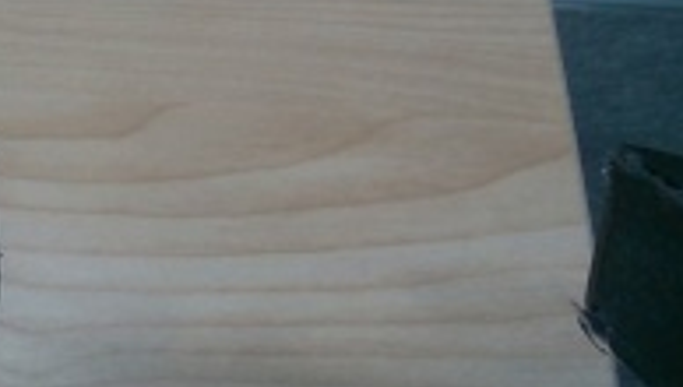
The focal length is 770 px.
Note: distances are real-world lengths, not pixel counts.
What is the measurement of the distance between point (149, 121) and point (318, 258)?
5.7 centimetres

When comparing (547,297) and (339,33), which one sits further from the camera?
(339,33)

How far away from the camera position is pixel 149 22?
0.208 meters

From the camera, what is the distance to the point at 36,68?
19.4cm

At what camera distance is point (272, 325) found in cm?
14.6

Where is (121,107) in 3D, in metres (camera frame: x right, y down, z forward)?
(-0.055, -0.022, 0.185)

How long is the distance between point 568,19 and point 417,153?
3.851 feet

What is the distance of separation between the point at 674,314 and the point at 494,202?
83 mm

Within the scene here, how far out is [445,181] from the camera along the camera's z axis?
173 millimetres

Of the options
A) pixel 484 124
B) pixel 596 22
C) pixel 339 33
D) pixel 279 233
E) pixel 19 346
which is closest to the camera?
pixel 19 346

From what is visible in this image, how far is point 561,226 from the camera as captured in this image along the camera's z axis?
0.166 metres

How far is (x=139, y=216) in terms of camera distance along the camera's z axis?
6.39 inches

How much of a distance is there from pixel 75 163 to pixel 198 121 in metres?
0.031

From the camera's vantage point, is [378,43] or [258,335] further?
[378,43]

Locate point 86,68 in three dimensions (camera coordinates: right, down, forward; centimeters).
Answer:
(-6.8, -3.3, 19.4)

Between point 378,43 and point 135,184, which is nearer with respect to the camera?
point 135,184

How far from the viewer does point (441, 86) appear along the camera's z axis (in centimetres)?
19.3

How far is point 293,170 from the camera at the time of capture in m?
0.173

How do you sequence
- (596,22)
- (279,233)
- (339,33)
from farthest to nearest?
(596,22) > (339,33) > (279,233)

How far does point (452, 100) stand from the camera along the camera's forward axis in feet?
0.623

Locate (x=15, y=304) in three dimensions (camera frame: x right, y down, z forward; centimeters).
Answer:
(-6.5, 2.2, 14.6)

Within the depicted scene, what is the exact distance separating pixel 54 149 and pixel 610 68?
1128 millimetres

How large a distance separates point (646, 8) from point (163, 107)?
1251 mm
